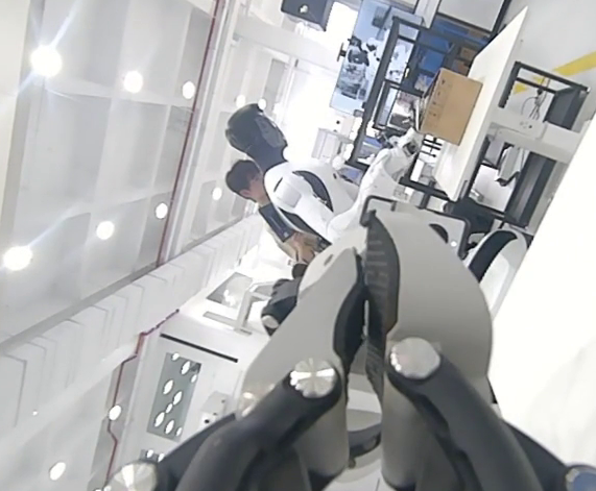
The actual distance between the point at column 460, row 79 and the point at column 206, row 394 is close to 15.6 feet.
The actual distance between the point at column 533, row 288 and the point at column 185, row 207 is close to 17.6 feet.
The actual distance between the point at column 114, row 166 and the point at column 14, row 0 is close to 6.0 feet.
